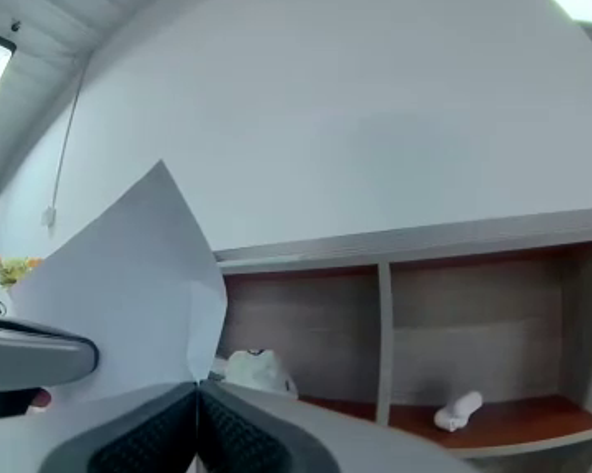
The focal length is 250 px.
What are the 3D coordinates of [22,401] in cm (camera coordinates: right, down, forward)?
(-16.1, 10.5, 7.2)

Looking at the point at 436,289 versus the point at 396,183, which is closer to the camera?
the point at 436,289

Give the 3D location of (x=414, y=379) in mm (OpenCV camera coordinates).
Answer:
(195, 209, 361)

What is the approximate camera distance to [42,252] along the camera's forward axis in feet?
2.683

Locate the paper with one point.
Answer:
[134, 290]

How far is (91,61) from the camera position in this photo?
1.087 meters

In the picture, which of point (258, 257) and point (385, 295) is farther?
point (258, 257)

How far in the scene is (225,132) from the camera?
574 millimetres

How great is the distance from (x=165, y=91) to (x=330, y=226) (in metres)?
0.701

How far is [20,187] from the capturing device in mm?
1200

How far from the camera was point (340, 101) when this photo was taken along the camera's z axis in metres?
0.502

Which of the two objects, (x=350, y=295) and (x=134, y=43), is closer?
(x=350, y=295)

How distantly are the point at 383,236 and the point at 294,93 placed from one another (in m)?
0.363

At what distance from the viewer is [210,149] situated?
57.7cm

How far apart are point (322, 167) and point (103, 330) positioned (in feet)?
1.463

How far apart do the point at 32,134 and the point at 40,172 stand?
3.057 ft

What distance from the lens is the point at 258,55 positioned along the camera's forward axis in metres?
0.597

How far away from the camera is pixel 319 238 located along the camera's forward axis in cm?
45.6
